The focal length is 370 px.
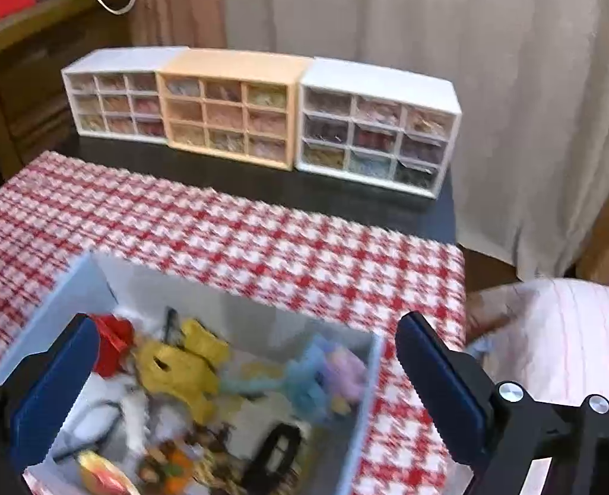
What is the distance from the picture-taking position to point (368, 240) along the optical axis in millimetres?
370

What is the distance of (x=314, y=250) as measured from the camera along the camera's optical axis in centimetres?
35.6

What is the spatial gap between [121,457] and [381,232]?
315 millimetres

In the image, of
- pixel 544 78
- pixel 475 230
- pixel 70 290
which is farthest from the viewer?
pixel 475 230

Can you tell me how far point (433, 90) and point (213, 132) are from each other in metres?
0.281

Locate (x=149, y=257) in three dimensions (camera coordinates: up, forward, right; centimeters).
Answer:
(-1.1, 33.3, -14.9)

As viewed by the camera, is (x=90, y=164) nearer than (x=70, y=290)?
No

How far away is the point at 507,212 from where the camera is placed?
99.8cm

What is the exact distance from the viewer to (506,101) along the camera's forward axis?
792 millimetres

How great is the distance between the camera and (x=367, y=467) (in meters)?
0.216

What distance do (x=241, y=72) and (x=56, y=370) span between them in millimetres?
394

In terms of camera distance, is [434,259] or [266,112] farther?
[266,112]

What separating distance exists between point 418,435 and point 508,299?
308 mm

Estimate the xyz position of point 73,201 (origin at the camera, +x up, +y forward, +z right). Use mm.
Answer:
(52, 380, -279)

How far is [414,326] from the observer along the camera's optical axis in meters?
0.104

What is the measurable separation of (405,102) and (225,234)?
0.769 feet

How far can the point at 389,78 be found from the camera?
0.395m

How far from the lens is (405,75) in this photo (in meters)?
0.407

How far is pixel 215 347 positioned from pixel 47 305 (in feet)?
0.409

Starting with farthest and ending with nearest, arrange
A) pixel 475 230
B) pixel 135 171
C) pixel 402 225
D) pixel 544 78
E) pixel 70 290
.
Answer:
pixel 475 230
pixel 544 78
pixel 135 171
pixel 402 225
pixel 70 290

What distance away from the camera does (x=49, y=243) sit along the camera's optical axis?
0.329m

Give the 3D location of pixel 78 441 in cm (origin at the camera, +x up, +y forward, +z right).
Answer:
(-14.6, 19.9, -15.4)
